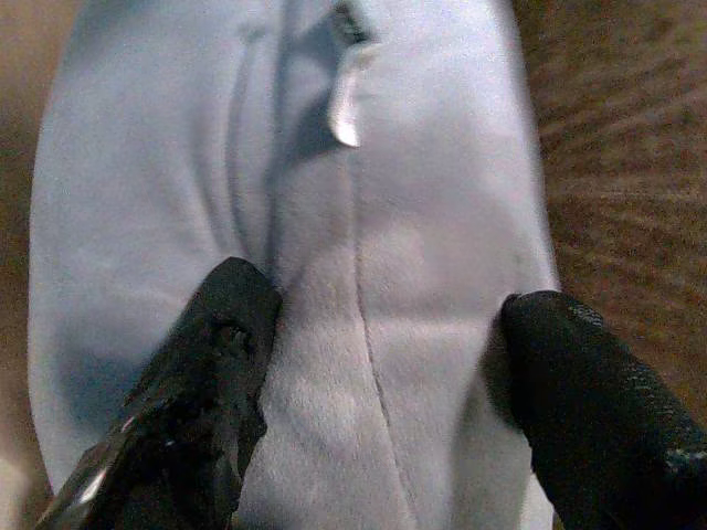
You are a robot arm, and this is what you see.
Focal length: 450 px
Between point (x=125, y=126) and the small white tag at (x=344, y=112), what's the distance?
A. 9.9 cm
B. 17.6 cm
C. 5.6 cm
C
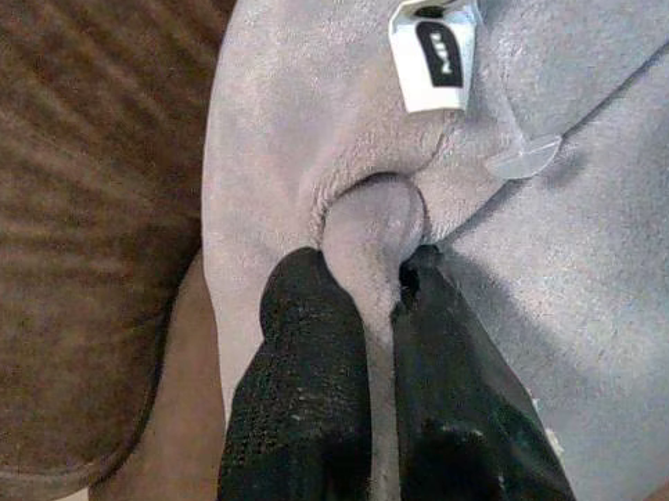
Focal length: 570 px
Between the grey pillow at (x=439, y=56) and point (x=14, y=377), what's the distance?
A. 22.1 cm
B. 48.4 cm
B
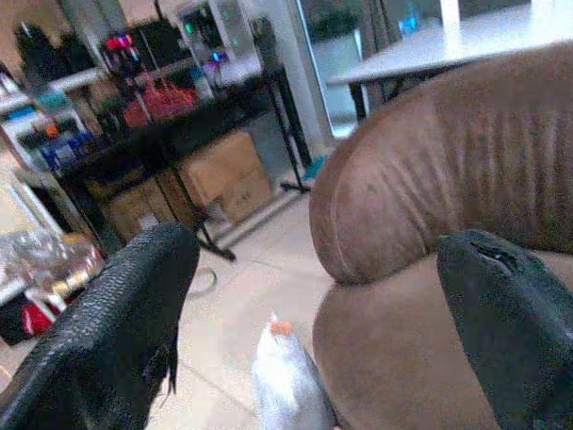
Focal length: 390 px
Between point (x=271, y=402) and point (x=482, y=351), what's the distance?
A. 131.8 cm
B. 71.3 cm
B
